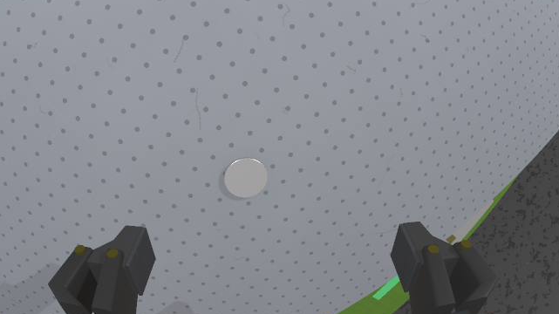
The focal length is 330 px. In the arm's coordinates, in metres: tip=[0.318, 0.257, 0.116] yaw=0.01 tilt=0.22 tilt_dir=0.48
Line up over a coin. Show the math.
Coin: pixel (245, 177)
Going straight down, the gripper lands at: (254, 192)
Error right in the picture ≈ -0.005 m
Error up in the picture ≈ 0.010 m
Picture right, in the arm's axes = (cos(yaw), sin(yaw)) = (cos(0.01), sin(0.01)) = (1.000, 0.010)
Picture up, in the arm's axes = (-sin(yaw), cos(yaw)) = (-0.010, 1.000)
Move = error right · picture right + error up · picture up = -0.005 · (1.000, 0.010) + 0.010 · (-0.010, 1.000) = (-0.005, 0.010) m
Goal = tip + move = (0.318, 0.257) + (-0.005, 0.010) = (0.313, 0.267) m
Distance to move = √((-0.005)² + 0.010²) = 0.011 m
Lined up before moving (within 0.02 m)? 0.011 < 0.02, so yes
